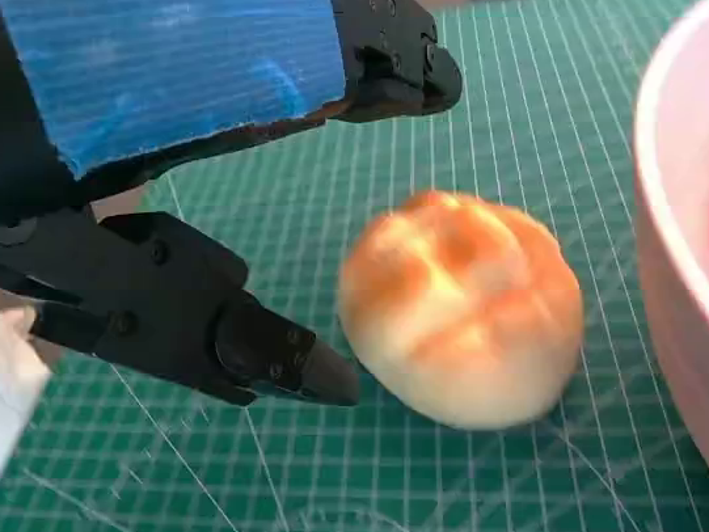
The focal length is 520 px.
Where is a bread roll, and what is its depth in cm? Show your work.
Pixel: (461, 305)
Opposite edges: (353, 248), (574, 368)
Size in pixels = sqrt((574 - 353)**2 + (368 - 248)**2) = 251 px
Real size ~ 7.6 cm
Depth = focal length * real size / size in pixels = 520 * 7.6 / 251 = 15.7 cm
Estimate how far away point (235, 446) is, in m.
0.17
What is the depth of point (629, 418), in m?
0.16
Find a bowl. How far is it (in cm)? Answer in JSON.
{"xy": [707, 109], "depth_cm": 13.2}
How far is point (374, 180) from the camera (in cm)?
25.0
